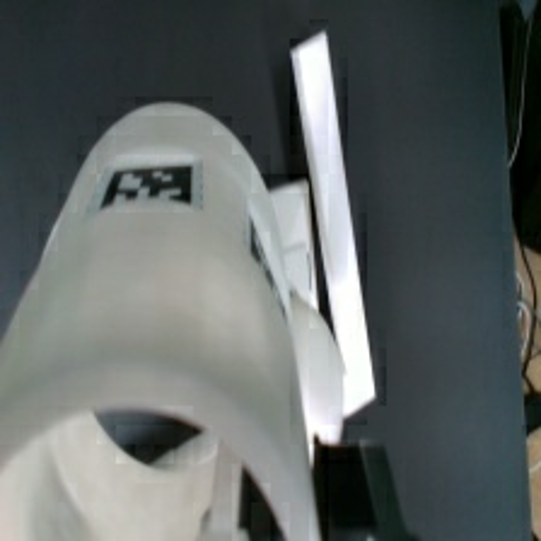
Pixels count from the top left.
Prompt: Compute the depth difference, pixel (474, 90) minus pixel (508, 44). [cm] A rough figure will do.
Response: -61 cm.

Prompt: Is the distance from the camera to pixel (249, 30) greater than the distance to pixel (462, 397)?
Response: No.

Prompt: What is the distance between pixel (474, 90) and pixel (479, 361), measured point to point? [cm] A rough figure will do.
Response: 14 cm.

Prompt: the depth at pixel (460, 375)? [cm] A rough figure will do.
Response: 36 cm.

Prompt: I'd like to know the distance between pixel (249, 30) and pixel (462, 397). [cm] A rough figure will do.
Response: 27 cm.

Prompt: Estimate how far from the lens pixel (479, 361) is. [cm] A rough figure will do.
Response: 36 cm.

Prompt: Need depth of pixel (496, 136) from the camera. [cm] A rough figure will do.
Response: 33 cm.

